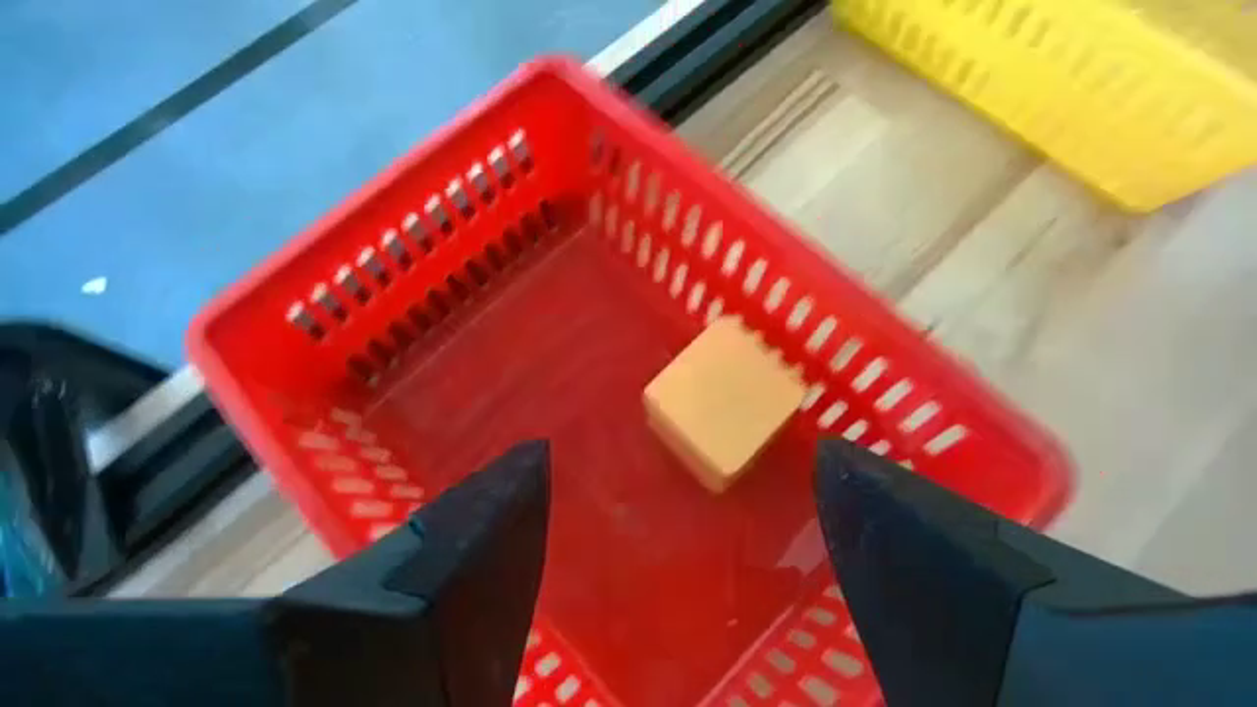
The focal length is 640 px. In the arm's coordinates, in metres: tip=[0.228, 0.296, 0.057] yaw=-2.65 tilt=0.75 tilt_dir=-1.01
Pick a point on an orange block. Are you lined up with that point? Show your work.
Orange block: at (725, 401)
Where the gripper would land, going straight down: (688, 526)
Offset right in the image ≈ 0.010 m
Offset up in the image ≈ 0.024 m
Image right, in the arm's axes = (cos(yaw), sin(yaw)) = (cos(-2.65), sin(-2.65)) = (-0.882, -0.472)
Image up, in the arm's axes = (-sin(yaw), cos(yaw)) = (0.472, -0.882)
Move = offset right × image right + offset up × image up = 0.010 × (-0.882, -0.472) + 0.024 × (0.472, -0.882) = (0.003, -0.026) m
New position = tip + move = (0.228, 0.296) + (0.003, -0.026) = (0.231, 0.270) m
Distance to move = √(0.003² + (-0.026)²) = 0.026 m
Lined up (within 0.02 m)? 0.026 ≥ 0.02, so no
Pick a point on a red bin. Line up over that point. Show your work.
Red bin: at (395, 295)
Where the gripper would land, going straight down: (688, 526)
Offset right in the image ≈ -0.078 m
Offset up in the image ≈ 0.059 m
Image right, in the arm's axes = (cos(yaw), sin(yaw)) = (cos(-2.65), sin(-2.65)) = (-0.882, -0.472)
Image up, in the arm's axes = (-sin(yaw), cos(yaw)) = (0.472, -0.882)
Move = offset right × image right + offset up × image up = -0.078 × (-0.882, -0.472) + 0.059 × (0.472, -0.882) = (0.097, -0.015) m
New position = tip + move = (0.228, 0.296) + (0.097, -0.015) = (0.325, 0.281) m
Distance to move = √(0.097² + (-0.015)²) = 0.098 m
Lined up before the move (within 0.02 m)? 0.098 ≥ 0.02, so no
